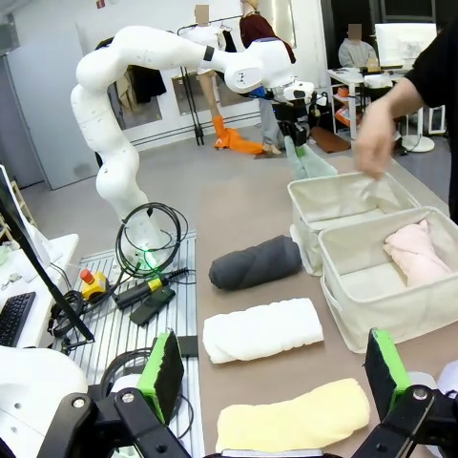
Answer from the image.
From the camera's view, relative to the pink towel at (408, 245), the white towel at (260, 331) is on the left.
Sliding the pink towel at (408, 245) over to the white towel at (260, 331) would move it in the image in this vertical direction: down.
